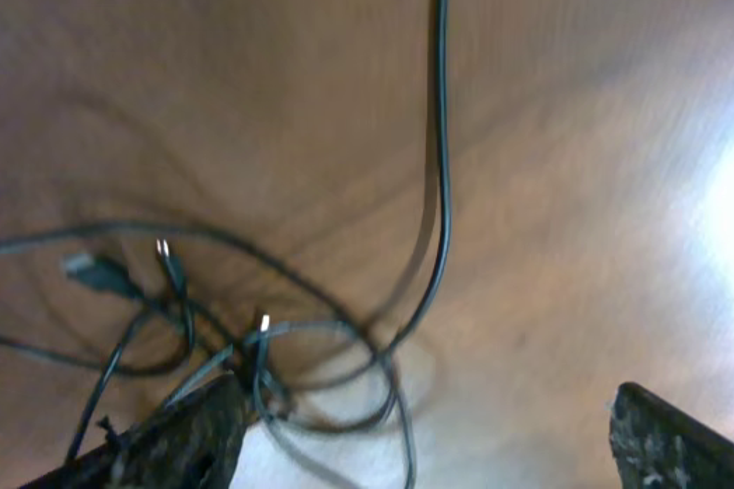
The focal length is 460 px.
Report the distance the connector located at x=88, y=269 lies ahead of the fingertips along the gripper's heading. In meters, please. 0.200 m ahead.
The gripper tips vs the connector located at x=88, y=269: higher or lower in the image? In the image, the gripper tips appear lower than the connector located at x=88, y=269.
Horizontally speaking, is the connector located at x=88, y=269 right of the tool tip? no
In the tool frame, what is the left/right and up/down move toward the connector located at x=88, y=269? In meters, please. Go 0.238 m left and 0.080 m down.
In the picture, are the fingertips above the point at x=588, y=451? Yes.
